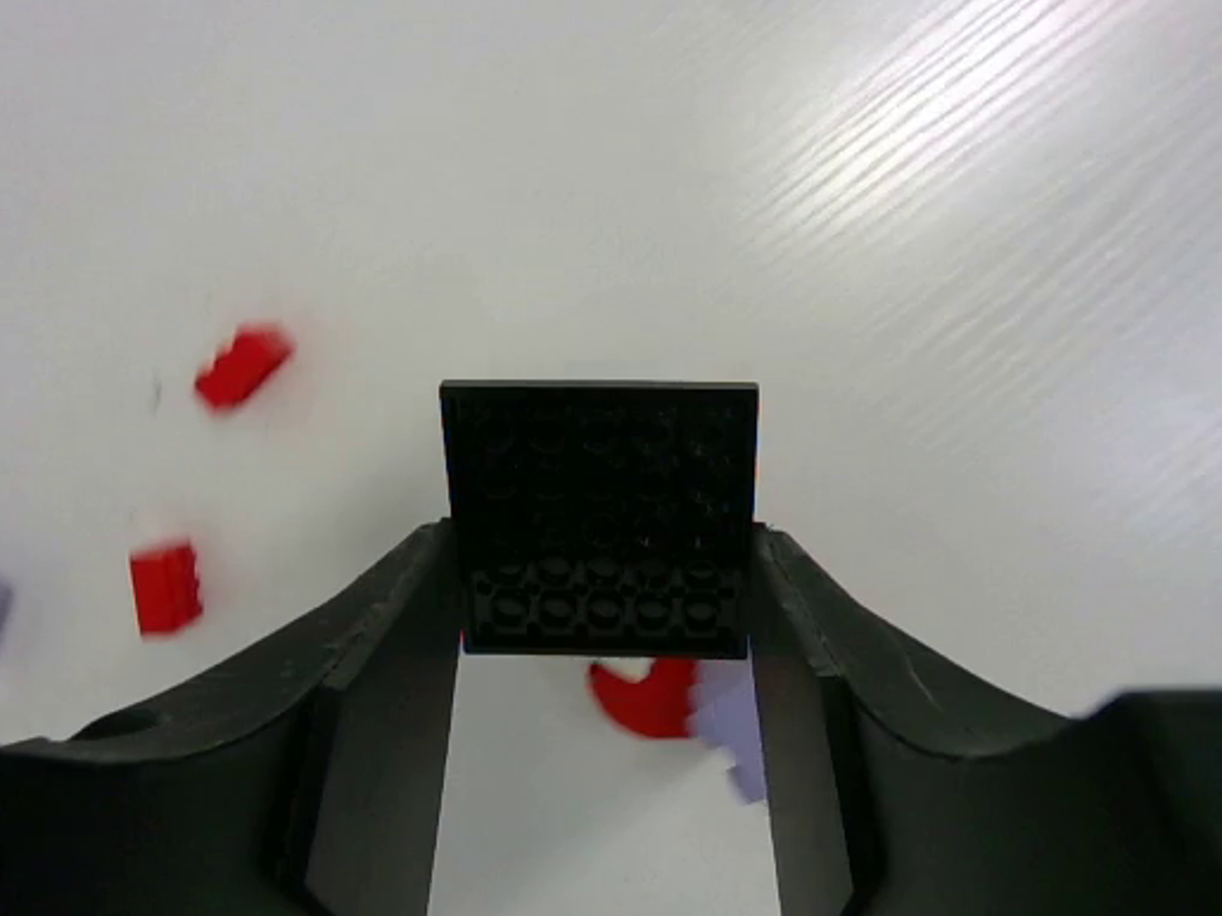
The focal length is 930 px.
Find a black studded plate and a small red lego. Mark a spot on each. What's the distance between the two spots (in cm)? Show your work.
Black studded plate: at (601, 494), depth: about 14.4 cm
Small red lego: at (257, 352), depth: about 24.6 cm
Difference across the image: about 10.2 cm
Depth difference = 24.6 - 14.4 = 10.2 cm
Distance = sqrt(difference across the image^2 + depth difference^2) = sqrt(10.2^2 + 10.2^2) = 14.4 cm
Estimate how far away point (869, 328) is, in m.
0.249
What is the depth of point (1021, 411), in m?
0.250
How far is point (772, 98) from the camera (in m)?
0.242
